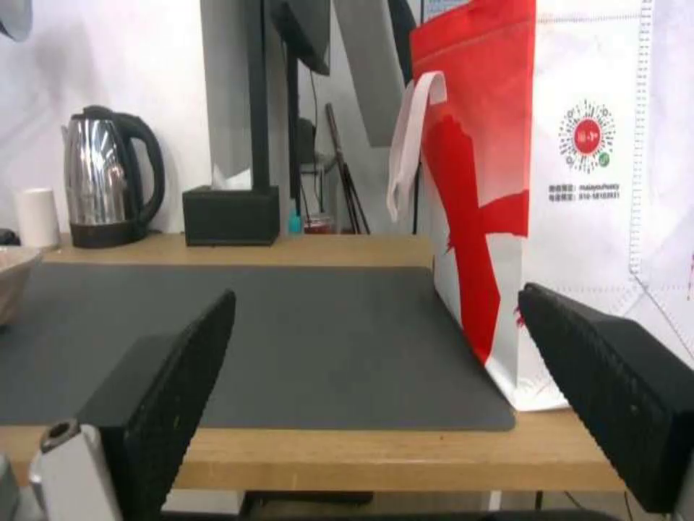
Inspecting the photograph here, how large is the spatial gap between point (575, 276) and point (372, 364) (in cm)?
20.9

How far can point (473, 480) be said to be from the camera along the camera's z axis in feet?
0.93

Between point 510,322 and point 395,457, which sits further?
point 510,322

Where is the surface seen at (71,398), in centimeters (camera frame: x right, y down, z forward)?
(-27.7, 9.9, 35.0)

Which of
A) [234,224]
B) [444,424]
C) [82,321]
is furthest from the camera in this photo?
[234,224]

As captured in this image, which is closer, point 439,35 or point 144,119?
point 439,35

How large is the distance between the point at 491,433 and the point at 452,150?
0.20 metres

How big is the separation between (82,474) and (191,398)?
0.097 feet

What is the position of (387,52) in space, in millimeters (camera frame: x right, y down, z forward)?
(172, -743, 1656)

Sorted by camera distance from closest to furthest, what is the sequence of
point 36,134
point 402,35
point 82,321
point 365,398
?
point 365,398 → point 82,321 → point 36,134 → point 402,35

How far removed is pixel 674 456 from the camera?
0.07 metres

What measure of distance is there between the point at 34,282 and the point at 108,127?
0.30m

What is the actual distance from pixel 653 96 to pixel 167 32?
936 millimetres

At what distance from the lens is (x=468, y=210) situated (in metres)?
0.35

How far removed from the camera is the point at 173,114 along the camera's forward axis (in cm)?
88.4

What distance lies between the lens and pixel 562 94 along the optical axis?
0.936 ft

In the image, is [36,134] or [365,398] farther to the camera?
[36,134]

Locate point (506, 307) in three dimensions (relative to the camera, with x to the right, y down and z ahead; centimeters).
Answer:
(14.4, 3.0, 32.9)

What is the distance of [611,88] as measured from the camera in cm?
28.3

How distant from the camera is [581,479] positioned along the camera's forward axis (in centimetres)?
28.3

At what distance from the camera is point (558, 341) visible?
101 millimetres

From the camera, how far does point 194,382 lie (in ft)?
0.30

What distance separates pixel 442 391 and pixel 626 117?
237mm
